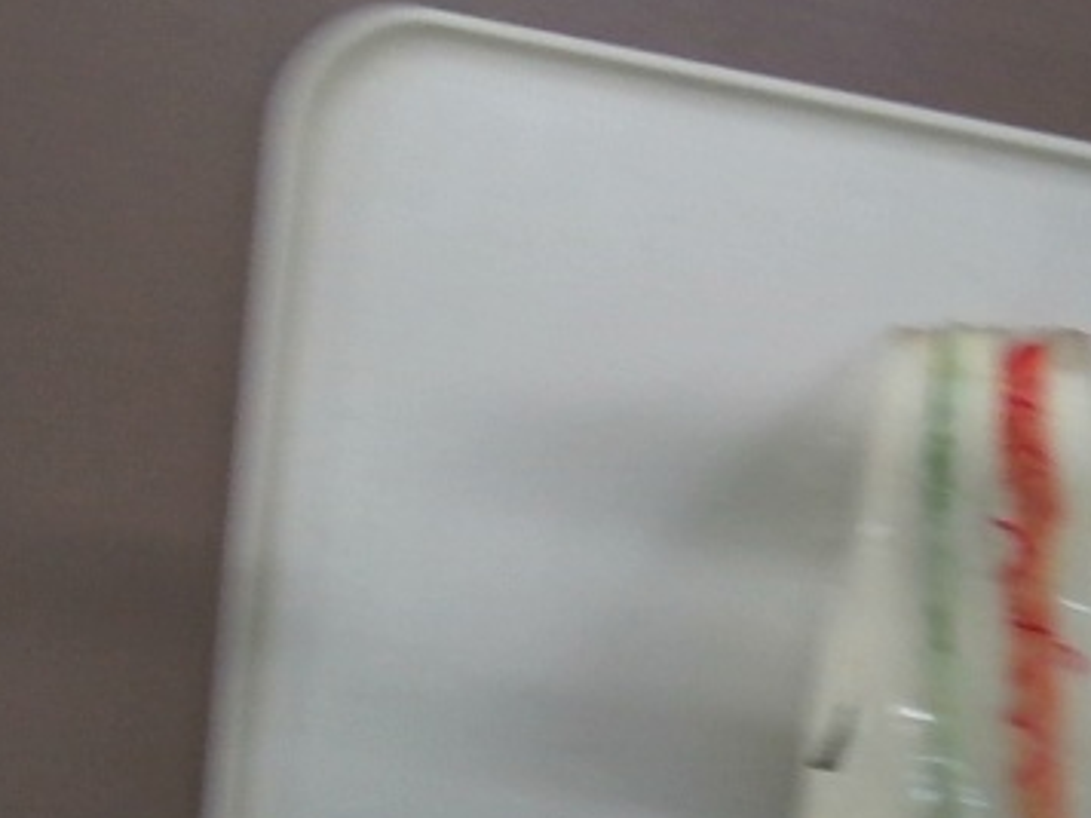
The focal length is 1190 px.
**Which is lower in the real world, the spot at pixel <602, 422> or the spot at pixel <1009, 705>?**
The spot at pixel <602, 422>.

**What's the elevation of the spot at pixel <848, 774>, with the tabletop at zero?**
0.083 m.

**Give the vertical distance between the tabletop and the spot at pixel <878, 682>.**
0.085 m.

